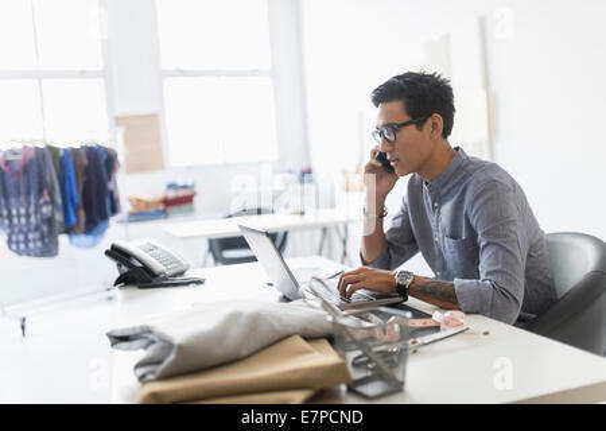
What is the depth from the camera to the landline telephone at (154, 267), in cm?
207.8
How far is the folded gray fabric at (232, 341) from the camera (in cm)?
104.5
